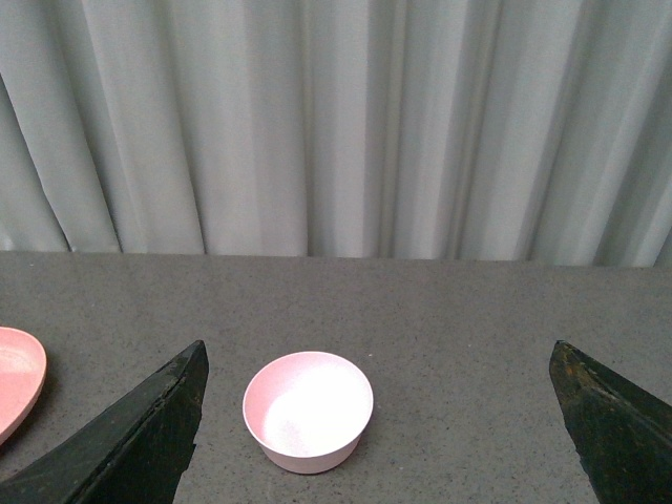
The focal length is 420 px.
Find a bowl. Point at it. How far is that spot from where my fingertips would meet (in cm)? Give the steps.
Where the fingertips would meet: pixel (369, 351), depth ≈ 10.0 cm
Bowl: pixel (309, 401), depth ≈ 43.9 cm
Ahead = object depth - fingertip depth = 43.9 - 10.0 = 33.9 cm
Right of the fingertips ≈ -3.7 cm
Down from the fingertips ≈ 13.0 cm
Total distance = √(ahead² + right² + down²) = √(33.9² + (-3.7)² + 13.0²) = 36.5 cm
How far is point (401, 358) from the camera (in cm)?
50.7
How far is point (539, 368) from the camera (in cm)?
49.2
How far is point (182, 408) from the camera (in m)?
0.085
